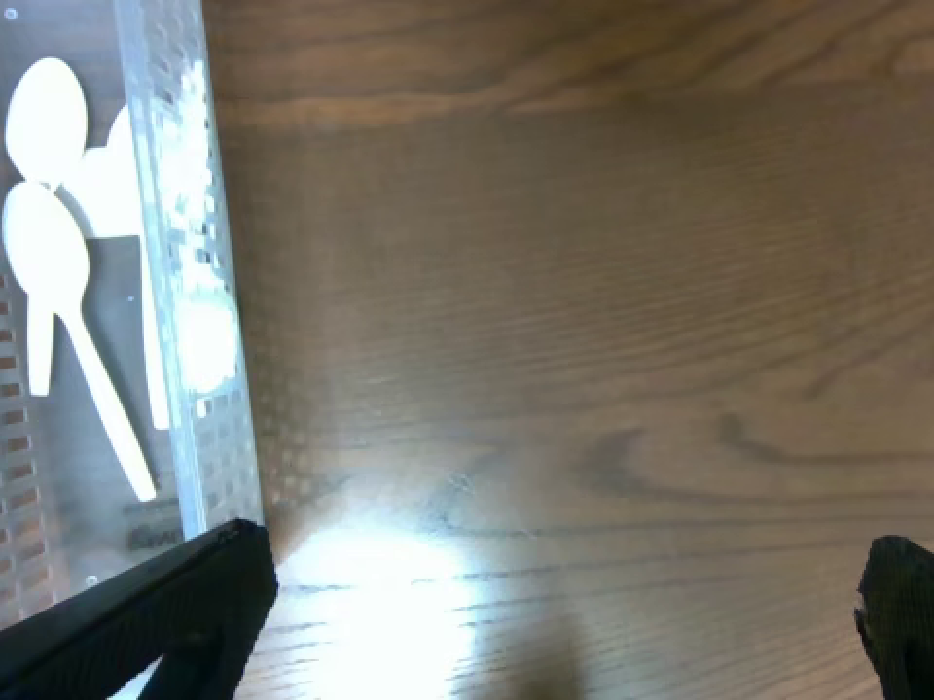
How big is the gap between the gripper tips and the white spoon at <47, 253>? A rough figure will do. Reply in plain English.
It measures 345mm.

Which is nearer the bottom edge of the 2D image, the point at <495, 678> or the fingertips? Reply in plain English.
The point at <495, 678> is closer to the bottom edge than the fingertips.

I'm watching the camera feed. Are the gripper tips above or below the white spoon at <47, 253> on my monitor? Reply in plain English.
In the picture, the gripper tips are below the white spoon at <47, 253>.

